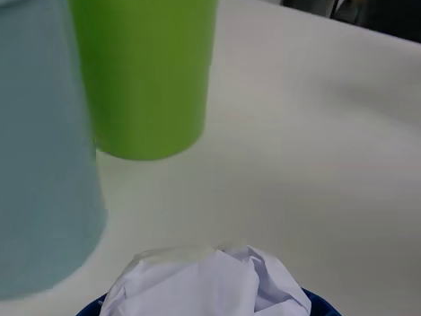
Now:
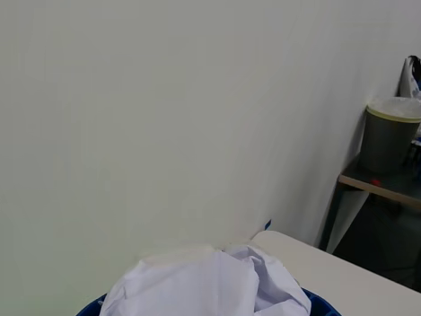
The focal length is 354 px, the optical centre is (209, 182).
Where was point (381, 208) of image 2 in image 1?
hidden
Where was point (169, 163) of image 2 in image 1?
out of view
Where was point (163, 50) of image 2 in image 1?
out of view
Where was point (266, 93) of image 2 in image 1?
out of view
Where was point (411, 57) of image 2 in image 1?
out of view
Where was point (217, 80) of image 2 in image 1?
out of view
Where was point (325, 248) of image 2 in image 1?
hidden
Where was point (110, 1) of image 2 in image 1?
out of view
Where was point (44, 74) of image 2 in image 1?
out of view
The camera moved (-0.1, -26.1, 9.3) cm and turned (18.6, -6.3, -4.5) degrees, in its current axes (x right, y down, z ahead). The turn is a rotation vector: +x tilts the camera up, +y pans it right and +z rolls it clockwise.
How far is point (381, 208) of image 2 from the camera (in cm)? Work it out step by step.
Same point in image 1: hidden, so can't triangulate
Estimated depth ≈ 240.2 cm
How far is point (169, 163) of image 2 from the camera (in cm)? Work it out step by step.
Same point in image 1: out of view, so can't triangulate
Estimated depth ≈ 42.9 cm
